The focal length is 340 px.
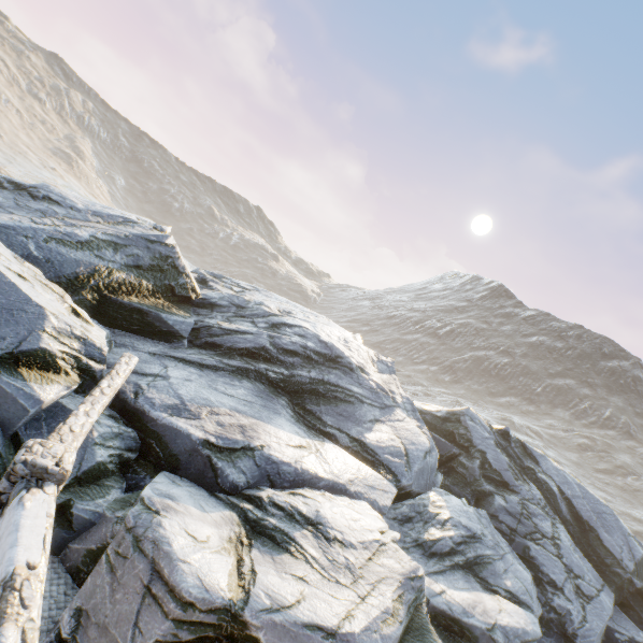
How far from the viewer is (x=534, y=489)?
18.9m

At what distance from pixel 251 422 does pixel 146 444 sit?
3013 millimetres

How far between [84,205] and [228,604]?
52.8ft

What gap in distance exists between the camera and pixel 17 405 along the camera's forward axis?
6934 mm

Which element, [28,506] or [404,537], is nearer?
[28,506]

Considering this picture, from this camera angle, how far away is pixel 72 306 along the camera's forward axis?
33.1ft

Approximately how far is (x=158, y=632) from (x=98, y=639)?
1137mm

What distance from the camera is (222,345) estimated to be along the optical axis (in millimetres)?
14669

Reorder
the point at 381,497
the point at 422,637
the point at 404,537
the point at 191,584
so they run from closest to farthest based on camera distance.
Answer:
the point at 191,584 → the point at 422,637 → the point at 381,497 → the point at 404,537

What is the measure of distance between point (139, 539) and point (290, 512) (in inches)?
133

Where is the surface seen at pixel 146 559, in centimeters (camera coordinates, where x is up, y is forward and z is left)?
(-435, 621, 317)

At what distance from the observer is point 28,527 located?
4393 mm

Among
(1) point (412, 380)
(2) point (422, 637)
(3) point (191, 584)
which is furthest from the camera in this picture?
(1) point (412, 380)

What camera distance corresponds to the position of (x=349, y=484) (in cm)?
1095

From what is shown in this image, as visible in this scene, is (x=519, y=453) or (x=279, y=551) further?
(x=519, y=453)

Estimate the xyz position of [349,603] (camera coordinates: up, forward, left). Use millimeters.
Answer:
(-5373, 6368, -545)

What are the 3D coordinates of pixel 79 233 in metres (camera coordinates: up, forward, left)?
(2.95, 12.04, 8.27)

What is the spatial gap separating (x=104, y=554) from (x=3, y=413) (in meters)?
3.42

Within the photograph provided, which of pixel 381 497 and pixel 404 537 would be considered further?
pixel 404 537

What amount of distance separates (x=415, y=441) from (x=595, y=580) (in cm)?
1069

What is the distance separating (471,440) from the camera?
20.5 m

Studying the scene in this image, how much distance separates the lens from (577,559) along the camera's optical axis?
1610 cm

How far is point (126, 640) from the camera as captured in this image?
541cm
